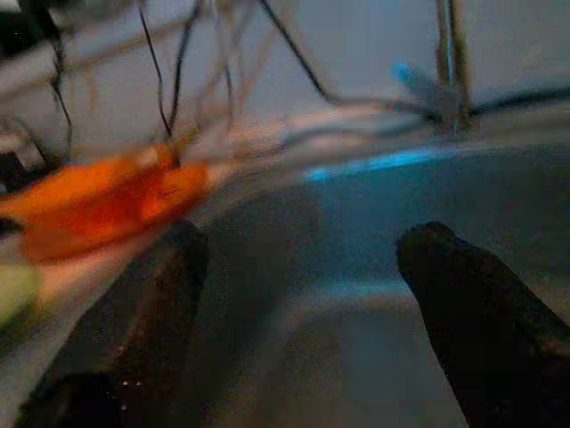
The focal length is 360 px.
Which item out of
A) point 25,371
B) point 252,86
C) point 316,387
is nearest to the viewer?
point 25,371

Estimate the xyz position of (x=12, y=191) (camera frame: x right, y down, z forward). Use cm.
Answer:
(-46.1, -2.8, 59.8)

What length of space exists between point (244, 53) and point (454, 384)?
447 mm

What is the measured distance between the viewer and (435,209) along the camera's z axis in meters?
0.360

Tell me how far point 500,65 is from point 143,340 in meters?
0.439

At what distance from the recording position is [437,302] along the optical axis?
0.271ft

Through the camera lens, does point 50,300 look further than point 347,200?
No

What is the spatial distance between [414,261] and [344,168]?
0.293 metres

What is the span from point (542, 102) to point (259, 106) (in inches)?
12.73

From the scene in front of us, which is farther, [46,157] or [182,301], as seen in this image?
[46,157]

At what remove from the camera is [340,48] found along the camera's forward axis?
0.410m

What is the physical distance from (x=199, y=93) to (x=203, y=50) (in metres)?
0.057

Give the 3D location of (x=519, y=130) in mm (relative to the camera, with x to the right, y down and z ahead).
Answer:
(218, -71, 327)

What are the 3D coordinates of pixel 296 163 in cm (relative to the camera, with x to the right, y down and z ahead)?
(1.4, -5.3, 42.6)

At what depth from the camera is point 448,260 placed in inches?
3.13

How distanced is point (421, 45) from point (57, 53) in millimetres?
525

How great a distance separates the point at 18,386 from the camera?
18.0 centimetres

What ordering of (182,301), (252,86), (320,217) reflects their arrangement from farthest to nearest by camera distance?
(252,86) > (320,217) > (182,301)

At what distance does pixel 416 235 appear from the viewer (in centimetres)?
9.4

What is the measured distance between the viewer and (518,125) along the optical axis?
1.106 feet

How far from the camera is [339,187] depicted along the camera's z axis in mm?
387

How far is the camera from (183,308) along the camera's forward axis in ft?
0.259

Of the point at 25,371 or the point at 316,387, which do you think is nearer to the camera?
the point at 25,371
